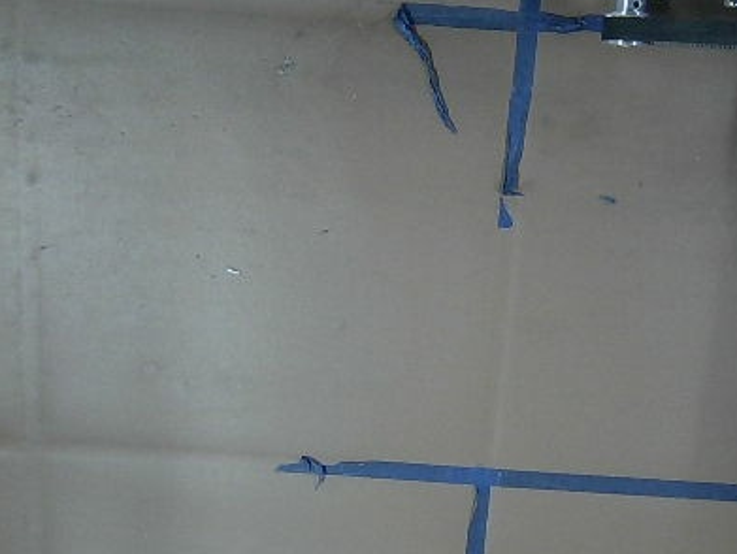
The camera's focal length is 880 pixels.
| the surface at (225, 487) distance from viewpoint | 487 millimeters |
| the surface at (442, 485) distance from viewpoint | 481 millimeters |
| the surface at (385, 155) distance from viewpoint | 447 millimeters |
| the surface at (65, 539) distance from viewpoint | 498 millimeters |
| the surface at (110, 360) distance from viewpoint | 476 millimeters |
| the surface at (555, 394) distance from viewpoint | 468 millimeters |
